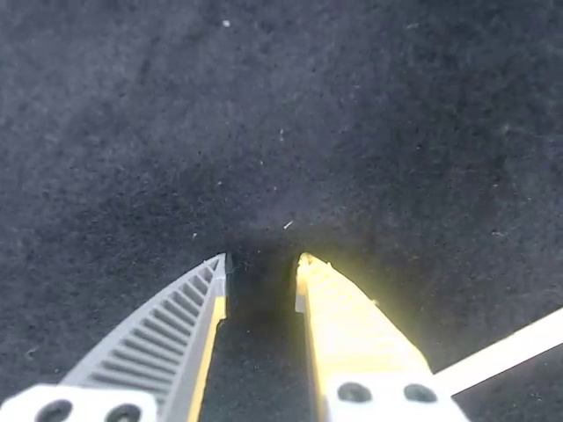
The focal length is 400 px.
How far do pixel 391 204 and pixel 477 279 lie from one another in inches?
1.44

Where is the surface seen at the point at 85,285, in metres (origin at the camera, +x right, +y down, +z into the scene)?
(-0.060, 0.026, 0.129)

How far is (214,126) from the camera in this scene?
111mm

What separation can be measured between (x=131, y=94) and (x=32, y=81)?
23 mm

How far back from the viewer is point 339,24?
0.098 m

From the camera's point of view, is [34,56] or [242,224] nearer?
[34,56]

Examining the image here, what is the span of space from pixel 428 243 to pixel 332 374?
60mm

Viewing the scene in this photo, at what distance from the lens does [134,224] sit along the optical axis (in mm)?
121

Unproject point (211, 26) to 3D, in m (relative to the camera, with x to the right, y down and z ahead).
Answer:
(-0.015, -0.044, 0.099)

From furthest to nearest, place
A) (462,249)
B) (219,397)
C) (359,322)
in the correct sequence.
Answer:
(219,397) → (462,249) → (359,322)

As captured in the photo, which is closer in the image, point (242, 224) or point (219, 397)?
point (242, 224)

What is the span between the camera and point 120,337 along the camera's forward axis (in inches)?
3.46

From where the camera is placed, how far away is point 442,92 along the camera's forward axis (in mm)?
104

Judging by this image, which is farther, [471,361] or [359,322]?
[471,361]

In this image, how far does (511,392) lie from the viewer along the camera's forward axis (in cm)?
14.2

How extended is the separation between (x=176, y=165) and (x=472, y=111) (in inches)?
3.21

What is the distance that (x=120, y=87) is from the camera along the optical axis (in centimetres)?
10.4

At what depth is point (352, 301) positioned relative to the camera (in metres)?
0.101

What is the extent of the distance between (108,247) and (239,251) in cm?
4.0

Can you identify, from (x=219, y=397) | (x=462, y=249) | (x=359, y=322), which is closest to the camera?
(x=359, y=322)

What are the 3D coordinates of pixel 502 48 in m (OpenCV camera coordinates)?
(0.056, -0.038, 0.097)

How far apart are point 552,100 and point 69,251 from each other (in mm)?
141

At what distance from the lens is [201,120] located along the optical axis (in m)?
0.110
